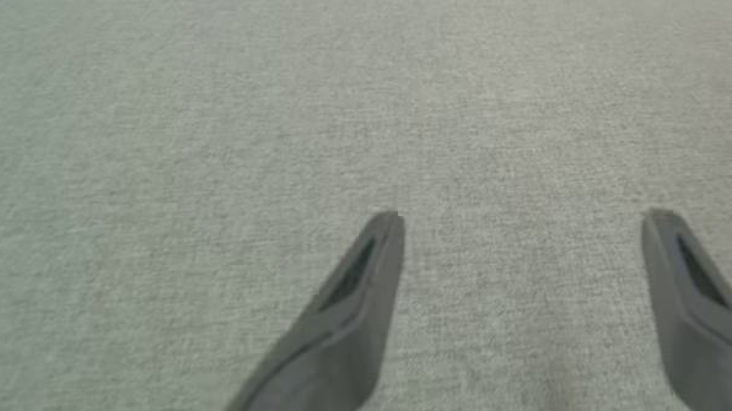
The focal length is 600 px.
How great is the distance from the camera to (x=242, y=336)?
0.15 metres

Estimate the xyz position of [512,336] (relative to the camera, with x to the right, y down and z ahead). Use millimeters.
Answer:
(35, 32, 145)

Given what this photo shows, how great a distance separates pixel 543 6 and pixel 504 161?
133 millimetres

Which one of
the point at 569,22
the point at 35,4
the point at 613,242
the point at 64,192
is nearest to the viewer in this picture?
the point at 613,242

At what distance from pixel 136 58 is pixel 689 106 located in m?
0.22

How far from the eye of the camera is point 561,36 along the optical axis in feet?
0.83

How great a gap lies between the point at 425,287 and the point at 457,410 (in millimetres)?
34

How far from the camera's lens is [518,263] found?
160mm

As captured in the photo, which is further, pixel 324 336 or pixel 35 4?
pixel 35 4

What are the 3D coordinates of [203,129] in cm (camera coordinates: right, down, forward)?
(-5.3, -2.6, 21.7)

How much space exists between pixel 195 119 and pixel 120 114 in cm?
2.7

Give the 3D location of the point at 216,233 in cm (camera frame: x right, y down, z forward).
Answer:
(-4.0, 0.8, 18.0)

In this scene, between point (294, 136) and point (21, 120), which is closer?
point (294, 136)

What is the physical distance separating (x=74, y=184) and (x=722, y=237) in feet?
0.64

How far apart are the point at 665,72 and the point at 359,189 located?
13.5 cm

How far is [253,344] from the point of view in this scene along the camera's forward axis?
0.15m

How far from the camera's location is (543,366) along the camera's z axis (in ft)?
0.45

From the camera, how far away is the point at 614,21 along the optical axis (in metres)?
0.26

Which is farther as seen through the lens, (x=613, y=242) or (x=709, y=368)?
(x=613, y=242)

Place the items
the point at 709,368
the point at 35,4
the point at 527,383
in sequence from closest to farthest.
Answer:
the point at 709,368
the point at 527,383
the point at 35,4

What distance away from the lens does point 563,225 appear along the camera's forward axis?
16.6cm

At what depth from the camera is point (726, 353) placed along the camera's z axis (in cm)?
6.6

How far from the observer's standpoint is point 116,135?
220 mm
